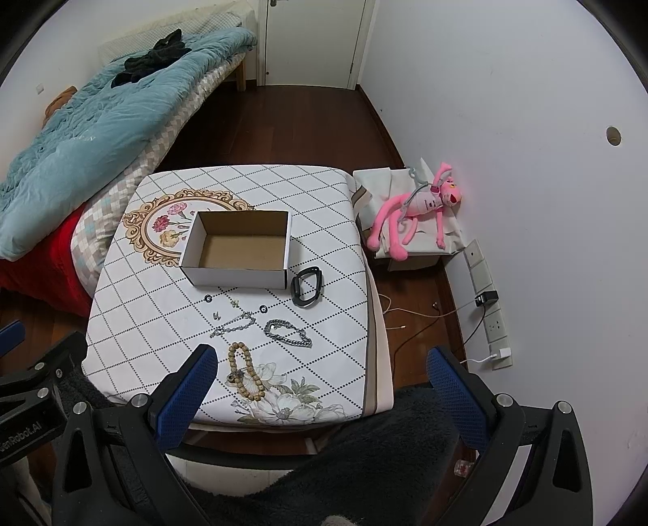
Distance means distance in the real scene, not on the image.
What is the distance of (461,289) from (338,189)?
605mm

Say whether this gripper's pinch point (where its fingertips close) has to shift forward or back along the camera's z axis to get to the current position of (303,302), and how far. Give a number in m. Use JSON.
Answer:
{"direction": "forward", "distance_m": 0.282}

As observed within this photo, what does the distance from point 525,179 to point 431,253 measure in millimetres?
439

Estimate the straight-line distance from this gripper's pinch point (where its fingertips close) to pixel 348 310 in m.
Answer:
0.305

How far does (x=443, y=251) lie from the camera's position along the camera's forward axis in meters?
0.843

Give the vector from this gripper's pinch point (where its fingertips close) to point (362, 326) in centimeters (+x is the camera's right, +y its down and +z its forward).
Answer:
(6.8, 5.2, 29.2)

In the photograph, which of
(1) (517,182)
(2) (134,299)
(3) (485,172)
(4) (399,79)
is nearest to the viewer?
(2) (134,299)

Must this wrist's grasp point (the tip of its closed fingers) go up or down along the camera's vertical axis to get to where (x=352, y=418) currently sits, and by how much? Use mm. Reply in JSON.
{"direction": "down", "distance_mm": 193}

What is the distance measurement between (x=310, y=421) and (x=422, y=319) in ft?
2.314

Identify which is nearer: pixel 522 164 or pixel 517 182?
pixel 522 164

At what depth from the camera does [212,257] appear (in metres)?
0.446

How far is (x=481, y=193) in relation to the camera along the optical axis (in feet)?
2.232

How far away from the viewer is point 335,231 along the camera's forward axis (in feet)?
1.667

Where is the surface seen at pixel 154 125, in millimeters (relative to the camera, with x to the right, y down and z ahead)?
(-533, -473, 550)

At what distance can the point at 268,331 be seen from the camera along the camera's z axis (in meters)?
0.397

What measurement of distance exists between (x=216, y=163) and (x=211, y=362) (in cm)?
139.9

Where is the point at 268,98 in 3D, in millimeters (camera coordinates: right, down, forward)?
(-447, -1476, 1668)

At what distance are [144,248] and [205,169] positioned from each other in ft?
0.864

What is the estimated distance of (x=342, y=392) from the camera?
365mm

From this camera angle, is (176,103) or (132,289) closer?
(132,289)

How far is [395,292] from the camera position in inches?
37.59

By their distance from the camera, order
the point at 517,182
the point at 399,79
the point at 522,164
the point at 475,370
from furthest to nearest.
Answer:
1. the point at 399,79
2. the point at 475,370
3. the point at 517,182
4. the point at 522,164

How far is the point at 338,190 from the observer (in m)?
0.566

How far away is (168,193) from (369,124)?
1.591 m

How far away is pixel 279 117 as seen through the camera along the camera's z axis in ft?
4.928

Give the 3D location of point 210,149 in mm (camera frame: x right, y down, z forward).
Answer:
(-674, -754, 1261)
